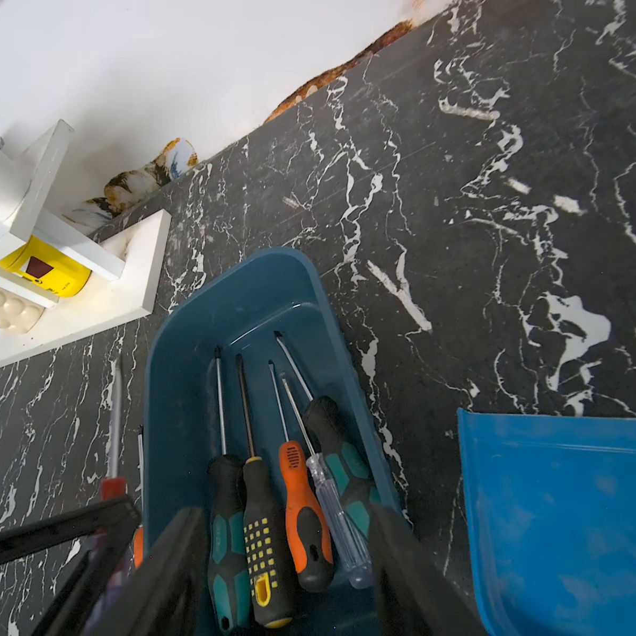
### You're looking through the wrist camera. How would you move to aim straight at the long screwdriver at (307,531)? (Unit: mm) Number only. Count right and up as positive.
11, -118

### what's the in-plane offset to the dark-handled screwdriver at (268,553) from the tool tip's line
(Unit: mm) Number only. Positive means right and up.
-13, -135

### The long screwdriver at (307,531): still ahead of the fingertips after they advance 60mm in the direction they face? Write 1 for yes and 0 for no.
1

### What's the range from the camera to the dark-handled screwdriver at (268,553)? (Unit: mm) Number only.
226

